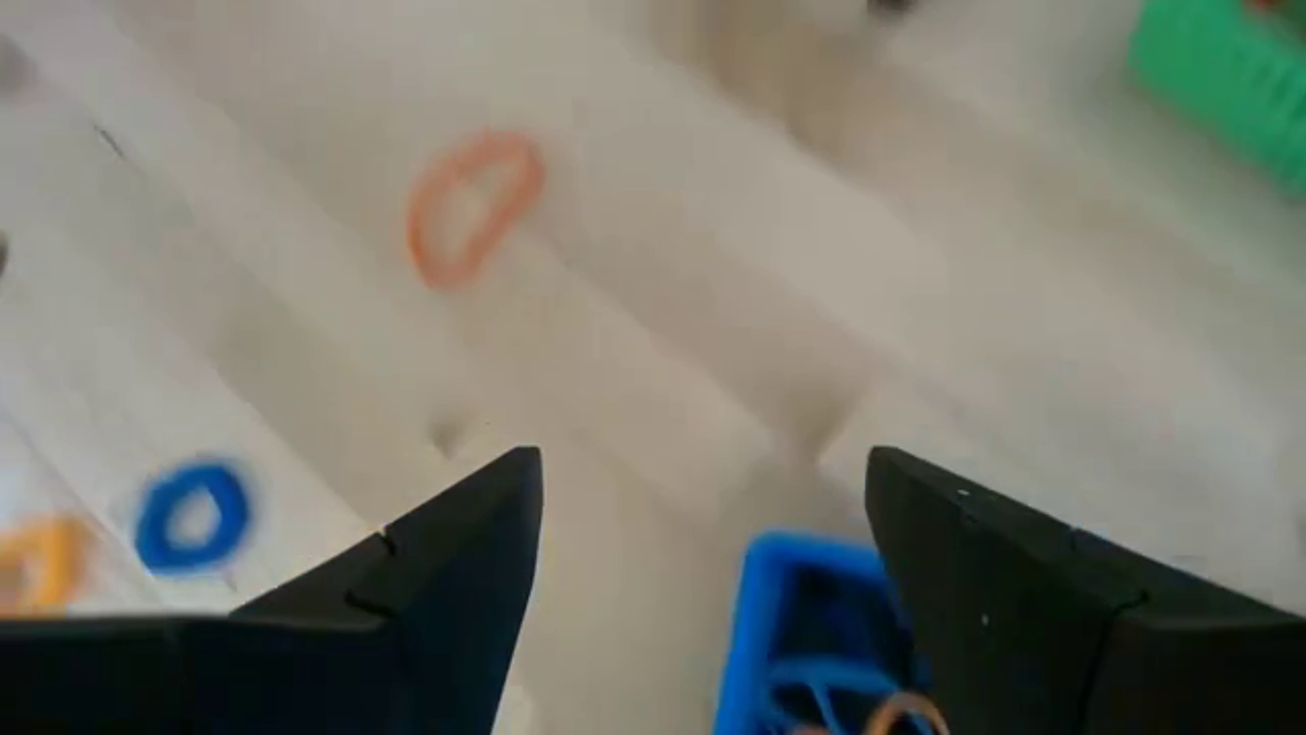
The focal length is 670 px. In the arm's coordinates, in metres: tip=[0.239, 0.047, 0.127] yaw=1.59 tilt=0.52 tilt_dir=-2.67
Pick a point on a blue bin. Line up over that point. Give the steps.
Blue bin: pixel (823, 650)
Where the gripper would land: (773, 453)
Error right in the picture ≈ 0.017 m
Error up in the picture ≈ -0.062 m
Picture right, in the arm's axes = (cos(yaw), sin(yaw)) = (cos(1.59), sin(1.59)) = (-0.019, 1.000)
Picture up, in the arm's axes = (-sin(yaw), cos(yaw)) = (-1.000, -0.019)
Move = error right × picture right + error up × picture up = 0.017 × (-0.019, 1.000) + (-0.062) × (-1.000, -0.019) = (0.062, 0.018) m
Target = tip + move = (0.239, 0.047) + (0.062, 0.018) = (0.301, 0.065) m
Distance to move = √(0.062² + 0.018²) = 0.065 m
Lined up already (within 0.02 m)? 0.065 ≥ 0.02, so no
